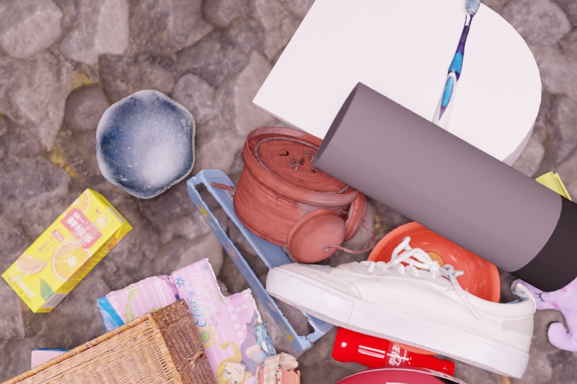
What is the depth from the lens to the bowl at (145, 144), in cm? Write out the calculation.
Edge pixels: (147, 89), (147, 199)
Real span across the line of sight ≈ 11.5 cm
Span in pixels = 199 - 89 = 110 px
Focal length ≈ 660 px
Depth = focal length × real span / span in pixels = 660 × 11.5 / 110 = 69.0 cm
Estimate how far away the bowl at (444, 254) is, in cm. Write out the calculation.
Edge pixels: (377, 242), (500, 284)
Real span across the line of sight ≈ 13.0 cm
Span in pixels = √((500 - 377)² + (284 - 242)²) = 130 px
Depth = focal length × real span / span in pixels = 660 × 13.0 / 130 = 66.0 cm
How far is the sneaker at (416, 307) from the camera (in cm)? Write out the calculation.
Edge pixels: (270, 269), (530, 346)
Real span across the line of sight ≈ 24.4 cm
Span in pixels = √((530 - 270)² + (346 - 269)²) = 271 px
Depth = focal length × real span / span in pixels = 660 × 24.4 / 271 = 59.4 cm
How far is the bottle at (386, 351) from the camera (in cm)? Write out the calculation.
Edge pixels: (334, 342), (454, 374)
Real span across the line of sight ≈ 12.4 cm
Span in pixels = √((454 - 334)² + (374 - 342)²) = 124 px
Depth = focal length × real span / span in pixels = 660 × 12.4 / 124 = 66.0 cm
